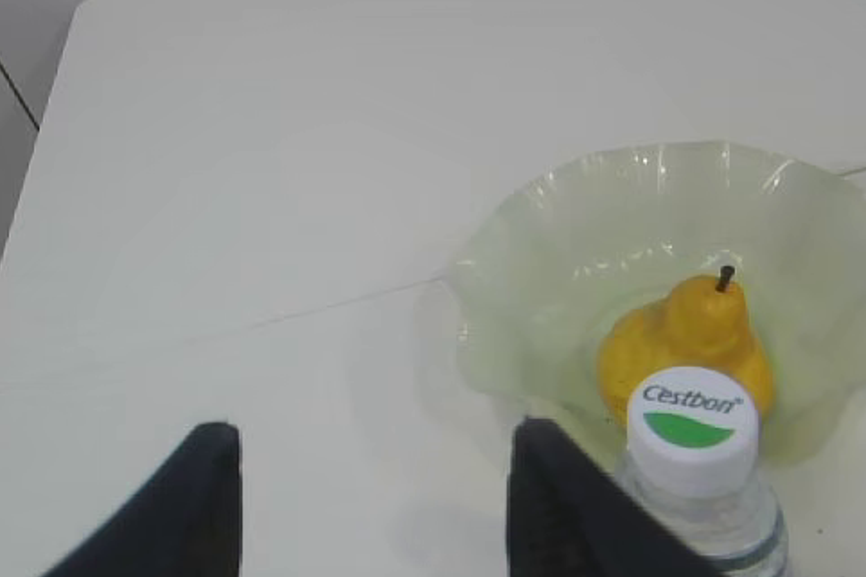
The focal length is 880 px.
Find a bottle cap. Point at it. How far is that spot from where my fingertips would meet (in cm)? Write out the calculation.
Where the fingertips would meet: pixel (373, 484), depth ≈ 12.0 cm
Bottle cap: pixel (692, 419), depth ≈ 22.7 cm
Forward = object depth - fingertip depth = 22.7 - 12.0 = 10.7 cm
Right of the fingertips ≈ 8.3 cm
Down from the fingertips ≈ 1.1 cm
Straight-line distance = √(forward² + right² + down²) = √(10.7² + 8.3² + 1.1²) = 13.6 cm
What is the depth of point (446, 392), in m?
0.477
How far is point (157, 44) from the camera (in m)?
0.884
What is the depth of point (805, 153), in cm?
54.9
